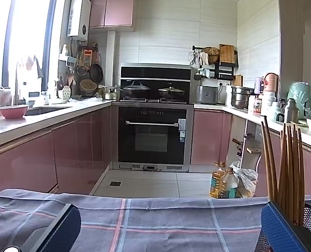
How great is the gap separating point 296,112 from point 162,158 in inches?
62.13

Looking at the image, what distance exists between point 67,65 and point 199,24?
1.766 meters

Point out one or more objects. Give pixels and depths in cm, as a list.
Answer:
- chopsticks (289,171): 26.0 cm

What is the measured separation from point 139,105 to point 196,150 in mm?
801

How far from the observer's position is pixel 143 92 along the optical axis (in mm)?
2593

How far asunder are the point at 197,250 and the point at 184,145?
2204mm

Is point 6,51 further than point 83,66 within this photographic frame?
No

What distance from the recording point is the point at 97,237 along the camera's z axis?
312 millimetres

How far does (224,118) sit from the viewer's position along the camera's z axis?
236.1 centimetres

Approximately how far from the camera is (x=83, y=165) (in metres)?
1.639

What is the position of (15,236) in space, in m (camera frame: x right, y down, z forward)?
(-0.221, 0.166, 0.268)

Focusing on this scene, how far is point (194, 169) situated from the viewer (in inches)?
99.20

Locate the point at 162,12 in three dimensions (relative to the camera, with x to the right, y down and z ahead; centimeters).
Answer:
(7.2, -153.9, 276.2)

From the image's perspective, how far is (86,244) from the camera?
29.4cm

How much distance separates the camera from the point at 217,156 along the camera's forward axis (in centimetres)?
249.4

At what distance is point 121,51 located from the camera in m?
2.870

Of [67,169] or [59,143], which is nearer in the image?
[59,143]

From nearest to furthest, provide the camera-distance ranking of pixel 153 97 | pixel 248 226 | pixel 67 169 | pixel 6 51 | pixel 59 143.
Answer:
pixel 248 226
pixel 59 143
pixel 67 169
pixel 6 51
pixel 153 97
